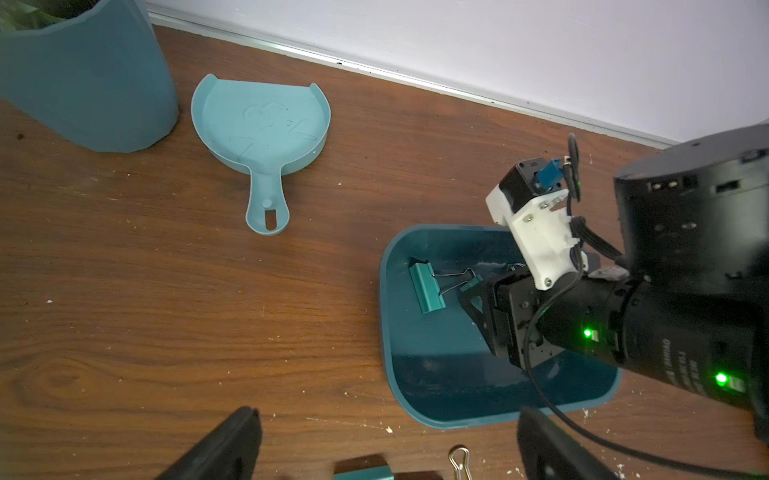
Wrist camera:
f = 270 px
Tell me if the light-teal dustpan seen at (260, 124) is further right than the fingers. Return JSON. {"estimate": false}
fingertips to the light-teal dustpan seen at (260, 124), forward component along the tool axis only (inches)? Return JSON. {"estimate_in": 11.2}
